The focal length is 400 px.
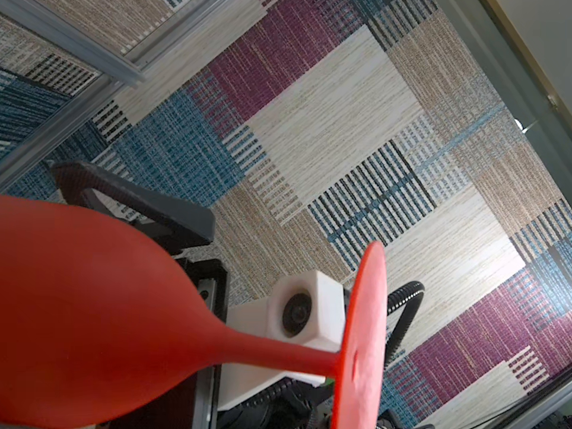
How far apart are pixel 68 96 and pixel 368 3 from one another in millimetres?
610

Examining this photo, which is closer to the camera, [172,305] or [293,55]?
[172,305]

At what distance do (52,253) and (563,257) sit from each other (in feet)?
2.942

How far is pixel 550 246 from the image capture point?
29.64 inches

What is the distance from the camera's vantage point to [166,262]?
140mm

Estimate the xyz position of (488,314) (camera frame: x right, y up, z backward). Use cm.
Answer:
(42.4, -19.6, -77.9)

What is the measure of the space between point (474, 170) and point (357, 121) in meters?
0.253

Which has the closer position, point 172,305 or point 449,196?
point 172,305

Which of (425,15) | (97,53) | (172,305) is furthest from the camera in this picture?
(425,15)

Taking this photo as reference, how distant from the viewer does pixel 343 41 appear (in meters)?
0.799

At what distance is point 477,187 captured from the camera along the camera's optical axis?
765 millimetres

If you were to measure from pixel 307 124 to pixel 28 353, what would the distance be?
735 mm

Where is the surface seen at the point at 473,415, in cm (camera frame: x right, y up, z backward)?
(40.3, -40.5, -79.8)

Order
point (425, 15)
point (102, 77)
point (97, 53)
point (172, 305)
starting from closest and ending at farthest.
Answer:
point (172, 305) → point (97, 53) → point (425, 15) → point (102, 77)

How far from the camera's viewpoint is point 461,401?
0.799 m

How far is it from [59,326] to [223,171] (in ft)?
2.416

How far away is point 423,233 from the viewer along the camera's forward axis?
78.7cm

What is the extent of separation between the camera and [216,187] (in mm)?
850

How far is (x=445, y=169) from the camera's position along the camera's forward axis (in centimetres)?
77.3

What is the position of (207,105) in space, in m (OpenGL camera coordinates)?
(-0.152, 0.206, -0.846)

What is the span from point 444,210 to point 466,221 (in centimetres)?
5.0

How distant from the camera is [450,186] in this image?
0.774 meters

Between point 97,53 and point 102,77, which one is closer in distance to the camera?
point 97,53
